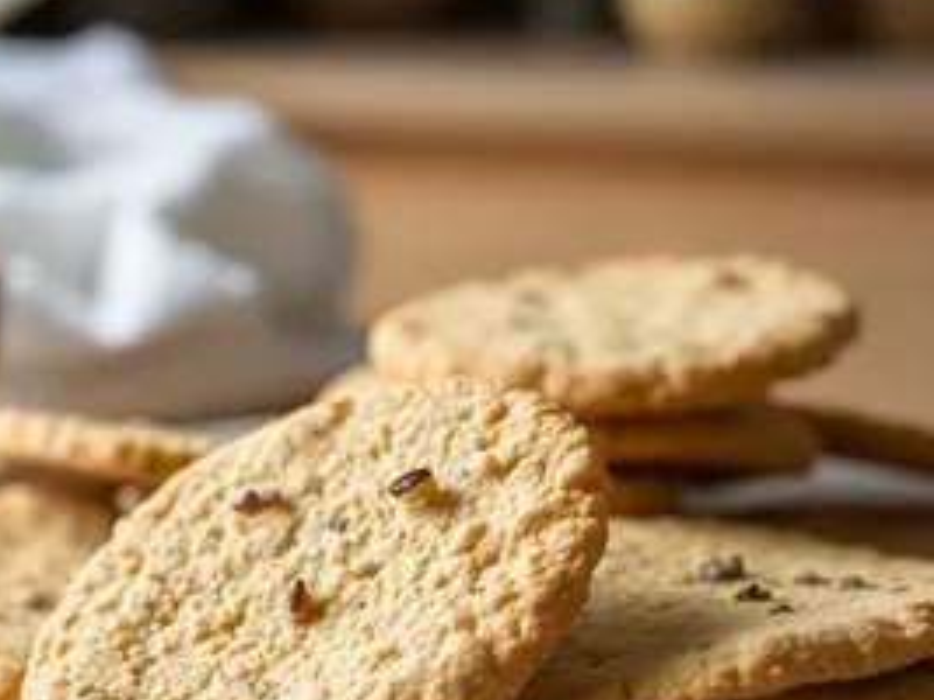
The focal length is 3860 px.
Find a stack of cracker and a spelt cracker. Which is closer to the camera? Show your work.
Stack of cracker: pixel (641, 358), depth ≈ 59.5 cm
Spelt cracker: pixel (313, 614), depth ≈ 53.0 cm
Comparison: 53.0 < 59.5
Closer to the camera: spelt cracker
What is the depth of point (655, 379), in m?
0.592
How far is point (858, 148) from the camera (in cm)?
121.3
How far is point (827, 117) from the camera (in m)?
1.207
